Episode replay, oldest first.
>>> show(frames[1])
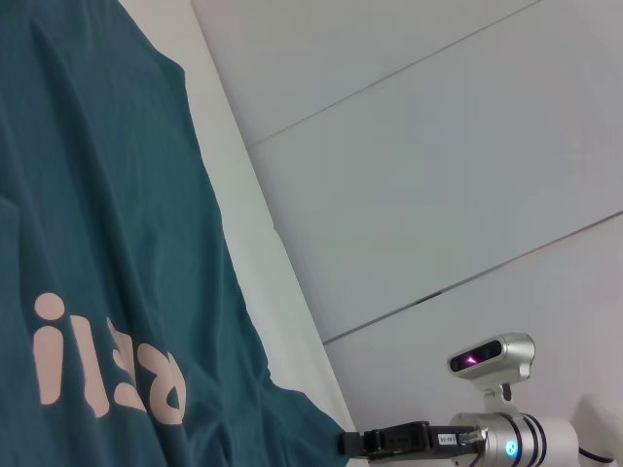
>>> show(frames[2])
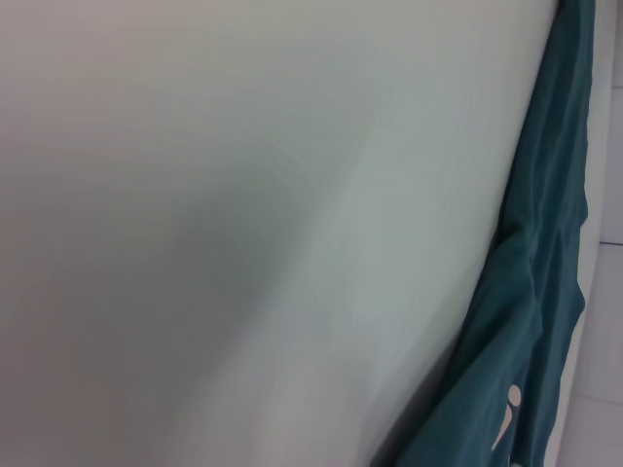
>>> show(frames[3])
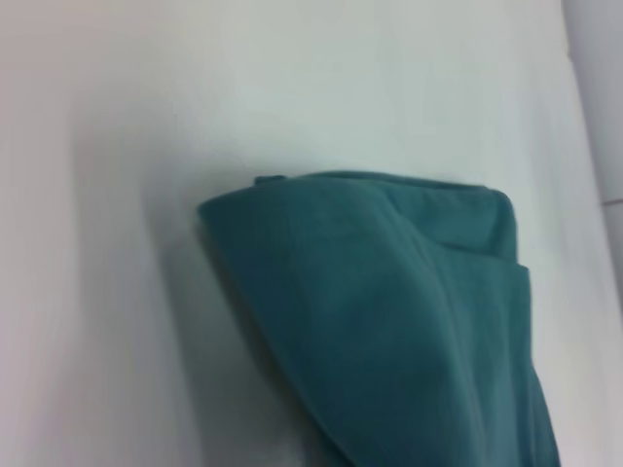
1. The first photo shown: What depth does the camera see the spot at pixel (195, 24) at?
110.4 cm
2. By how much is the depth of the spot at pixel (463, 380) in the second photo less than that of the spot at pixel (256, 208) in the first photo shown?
66.9 cm
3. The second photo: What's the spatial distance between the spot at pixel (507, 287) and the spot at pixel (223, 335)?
21.9 cm
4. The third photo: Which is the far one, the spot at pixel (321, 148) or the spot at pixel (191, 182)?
the spot at pixel (321, 148)
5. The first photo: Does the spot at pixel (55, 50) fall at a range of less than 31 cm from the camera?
no
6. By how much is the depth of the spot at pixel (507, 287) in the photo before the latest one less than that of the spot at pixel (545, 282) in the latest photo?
20.5 cm
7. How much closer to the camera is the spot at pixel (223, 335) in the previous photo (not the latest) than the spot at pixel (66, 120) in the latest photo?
5.0 cm
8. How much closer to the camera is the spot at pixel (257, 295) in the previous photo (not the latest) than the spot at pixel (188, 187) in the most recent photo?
7.7 cm
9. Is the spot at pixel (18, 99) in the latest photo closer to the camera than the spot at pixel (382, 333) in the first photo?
yes
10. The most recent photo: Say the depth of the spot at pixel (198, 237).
20.1 cm
